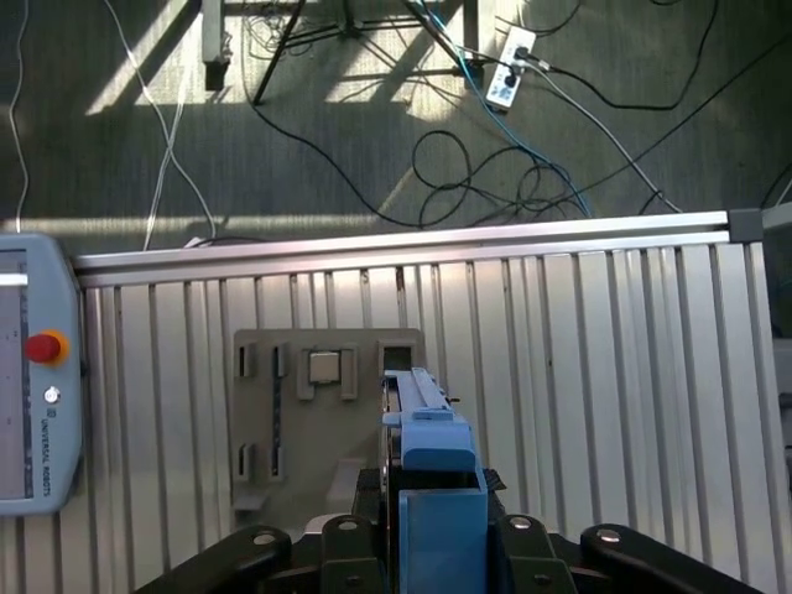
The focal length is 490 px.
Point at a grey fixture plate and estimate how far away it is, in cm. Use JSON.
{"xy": [279, 422], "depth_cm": 53.2}
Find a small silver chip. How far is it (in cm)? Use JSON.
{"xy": [324, 366], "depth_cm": 53.2}
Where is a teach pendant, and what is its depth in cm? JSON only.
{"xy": [31, 373], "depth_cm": 50.9}
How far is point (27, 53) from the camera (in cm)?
142.9
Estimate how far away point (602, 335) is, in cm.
55.3
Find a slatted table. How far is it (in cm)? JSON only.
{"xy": [594, 373], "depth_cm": 55.1}
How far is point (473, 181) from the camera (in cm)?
141.6
